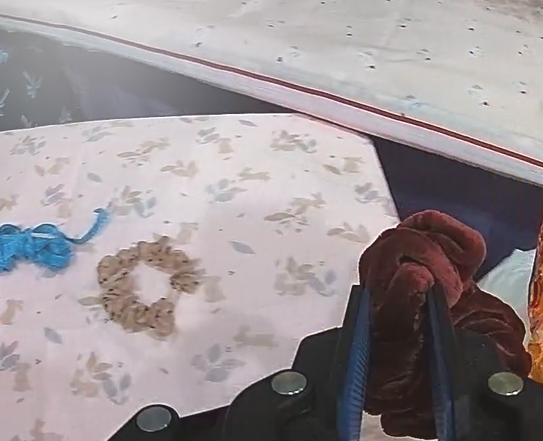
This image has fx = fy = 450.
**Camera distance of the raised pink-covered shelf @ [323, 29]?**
I'd say 19.9 inches.

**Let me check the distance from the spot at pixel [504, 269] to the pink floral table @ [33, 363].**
Roughly 13.6 inches in a straight line.

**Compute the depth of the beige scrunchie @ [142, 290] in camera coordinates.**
The camera is 12.3 inches from the beige scrunchie @ [142, 290].

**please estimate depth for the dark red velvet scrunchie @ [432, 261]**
It's 4.6 inches away.

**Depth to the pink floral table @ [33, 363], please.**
About 10.9 inches.

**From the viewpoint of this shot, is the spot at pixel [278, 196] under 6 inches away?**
No.

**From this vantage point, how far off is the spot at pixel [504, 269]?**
That's 11.1 inches.

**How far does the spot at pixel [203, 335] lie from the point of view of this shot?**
I'd estimate 11.6 inches.

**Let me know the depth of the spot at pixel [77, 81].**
I'd estimate 31.2 inches.

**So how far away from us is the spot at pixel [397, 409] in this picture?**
4.4 inches, roughly.

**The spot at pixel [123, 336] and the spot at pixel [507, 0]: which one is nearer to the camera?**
Closer: the spot at pixel [123, 336]

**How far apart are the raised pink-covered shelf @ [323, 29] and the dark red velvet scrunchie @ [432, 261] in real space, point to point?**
Estimated: 18.0 inches.

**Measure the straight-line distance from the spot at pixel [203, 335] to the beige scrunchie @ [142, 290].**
Just about 2.2 inches.

